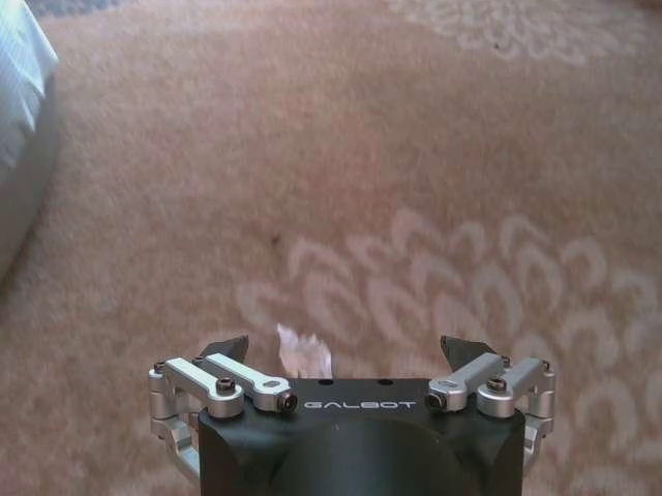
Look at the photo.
depth at the point at 97,276: 300 mm
the point at 537,22 camera distance: 624 mm
range the crumpled white paper at 302,352 to the point at 267,331: 31 mm
the point at 647,200 to the point at 228,191 dist: 396 mm
depth margin the point at 647,200 over the crumpled white paper at 302,352: 117 mm
the point at 228,191 vs the point at 267,331 depth delta: 82 mm
